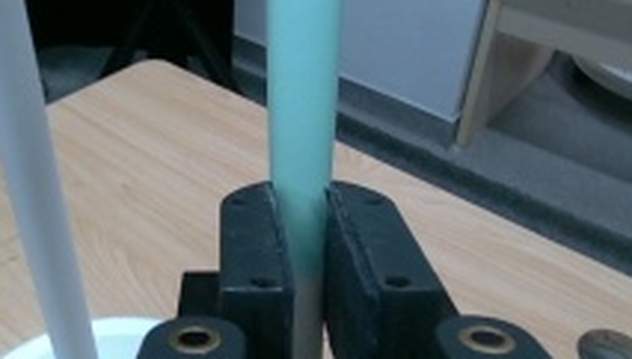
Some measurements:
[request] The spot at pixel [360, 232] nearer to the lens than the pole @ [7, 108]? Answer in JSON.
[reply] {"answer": true}
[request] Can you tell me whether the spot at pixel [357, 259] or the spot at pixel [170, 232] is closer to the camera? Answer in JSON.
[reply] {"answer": "spot at pixel [357, 259]"}
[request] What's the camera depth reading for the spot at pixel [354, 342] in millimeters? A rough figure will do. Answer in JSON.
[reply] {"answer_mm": 83}
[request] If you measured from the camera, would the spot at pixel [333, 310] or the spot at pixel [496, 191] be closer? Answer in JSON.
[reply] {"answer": "spot at pixel [333, 310]"}
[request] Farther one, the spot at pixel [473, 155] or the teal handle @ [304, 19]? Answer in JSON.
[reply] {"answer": "spot at pixel [473, 155]"}
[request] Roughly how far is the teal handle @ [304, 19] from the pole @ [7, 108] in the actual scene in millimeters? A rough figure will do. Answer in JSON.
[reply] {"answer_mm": 137}
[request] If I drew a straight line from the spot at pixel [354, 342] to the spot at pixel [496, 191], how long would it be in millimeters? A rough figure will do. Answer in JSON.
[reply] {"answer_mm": 1584}
